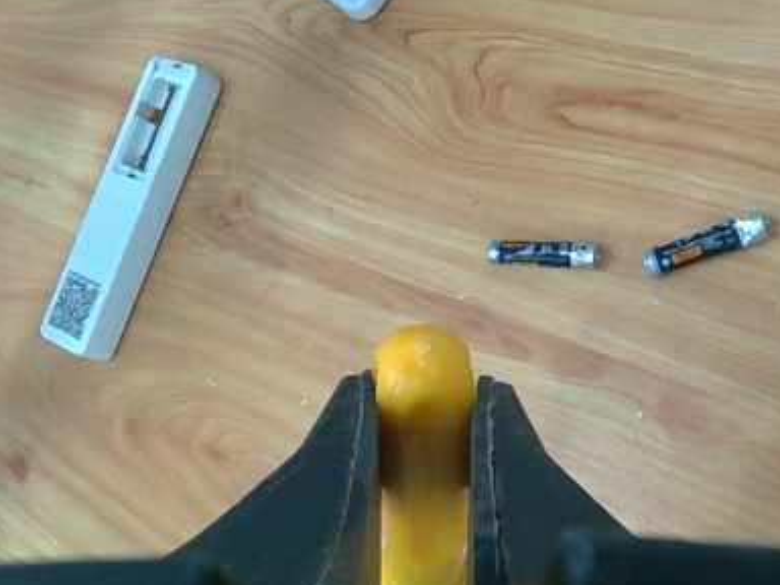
- Is it true that the white remote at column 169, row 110 is anywhere but the left half of the image?
= no
- Does the white remote lie within pixel columns 0 to width / 2?
= yes
